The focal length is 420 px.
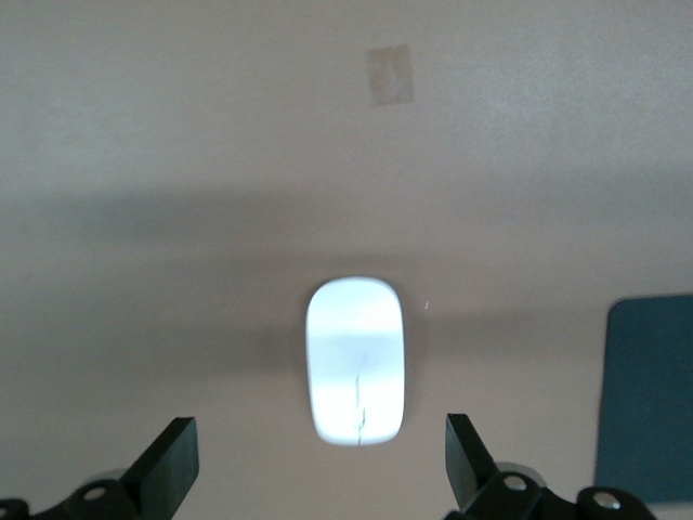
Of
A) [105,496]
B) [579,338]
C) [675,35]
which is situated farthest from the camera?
[579,338]

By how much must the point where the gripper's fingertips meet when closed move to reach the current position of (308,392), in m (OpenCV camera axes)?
(-0.018, 0.023, 0.115)

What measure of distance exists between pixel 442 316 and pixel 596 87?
157 mm

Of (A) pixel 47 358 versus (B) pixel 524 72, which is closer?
(B) pixel 524 72

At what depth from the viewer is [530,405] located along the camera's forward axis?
282 millimetres

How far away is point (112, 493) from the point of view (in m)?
0.103

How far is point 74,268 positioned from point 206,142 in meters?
0.115

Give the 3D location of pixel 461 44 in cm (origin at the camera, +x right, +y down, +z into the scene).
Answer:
(6.1, -11.9, 22.6)

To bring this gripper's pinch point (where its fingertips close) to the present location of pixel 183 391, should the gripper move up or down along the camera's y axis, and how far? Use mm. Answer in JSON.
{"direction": "down", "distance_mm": 22}

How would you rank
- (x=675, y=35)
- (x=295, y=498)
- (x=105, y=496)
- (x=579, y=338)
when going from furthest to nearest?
(x=295, y=498) > (x=579, y=338) > (x=675, y=35) > (x=105, y=496)

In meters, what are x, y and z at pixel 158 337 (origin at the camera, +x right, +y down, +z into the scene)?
(-0.123, 0.047, 0.269)

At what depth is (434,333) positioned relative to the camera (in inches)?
10.58

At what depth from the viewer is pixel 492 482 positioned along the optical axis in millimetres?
106

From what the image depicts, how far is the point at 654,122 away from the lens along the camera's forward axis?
23.7 centimetres

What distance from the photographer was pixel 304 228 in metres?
0.251

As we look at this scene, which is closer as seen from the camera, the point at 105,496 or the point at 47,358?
the point at 105,496

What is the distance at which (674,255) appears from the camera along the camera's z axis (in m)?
0.256

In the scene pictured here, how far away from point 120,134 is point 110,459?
221mm

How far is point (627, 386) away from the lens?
27.8 cm

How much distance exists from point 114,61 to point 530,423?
1.113 feet

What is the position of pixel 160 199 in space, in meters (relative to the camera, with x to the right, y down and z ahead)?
(-0.112, -0.038, 0.247)

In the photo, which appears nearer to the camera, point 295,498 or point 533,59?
point 533,59

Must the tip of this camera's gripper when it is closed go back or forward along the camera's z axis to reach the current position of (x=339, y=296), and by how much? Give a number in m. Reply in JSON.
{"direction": "forward", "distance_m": 0.088}

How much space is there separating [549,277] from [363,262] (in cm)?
11.6

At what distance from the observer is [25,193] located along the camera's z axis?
24.5 centimetres

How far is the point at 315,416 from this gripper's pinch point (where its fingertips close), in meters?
0.110

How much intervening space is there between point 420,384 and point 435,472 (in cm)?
7.2
